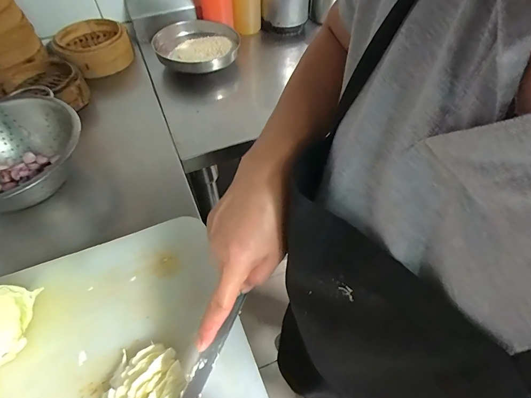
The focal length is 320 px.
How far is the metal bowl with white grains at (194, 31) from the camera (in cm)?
78.6
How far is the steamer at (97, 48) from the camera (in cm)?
75.3
